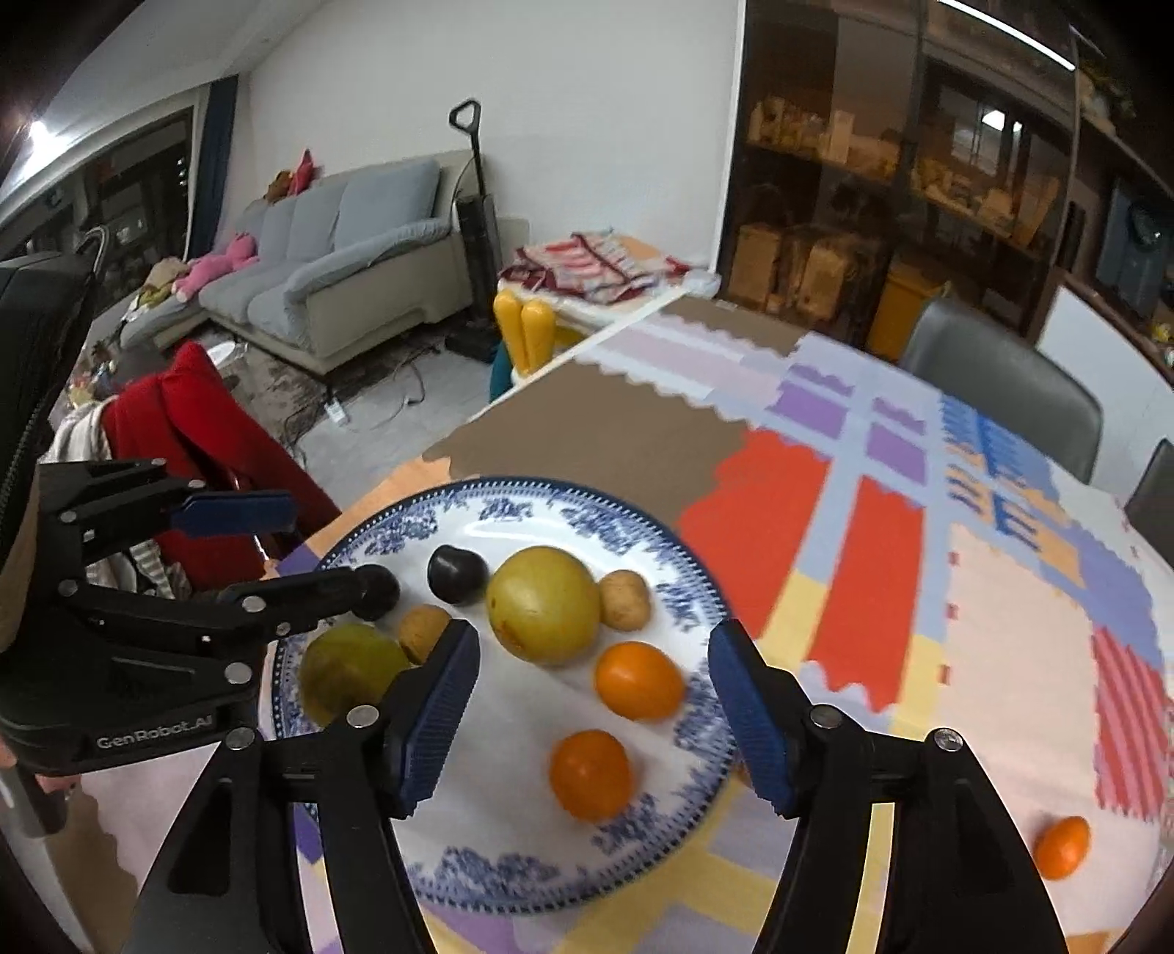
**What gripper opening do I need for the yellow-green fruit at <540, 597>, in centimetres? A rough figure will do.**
I'd estimate 4 cm.

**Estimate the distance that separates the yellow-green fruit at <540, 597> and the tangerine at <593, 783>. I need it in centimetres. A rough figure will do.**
That's roughly 7 cm.

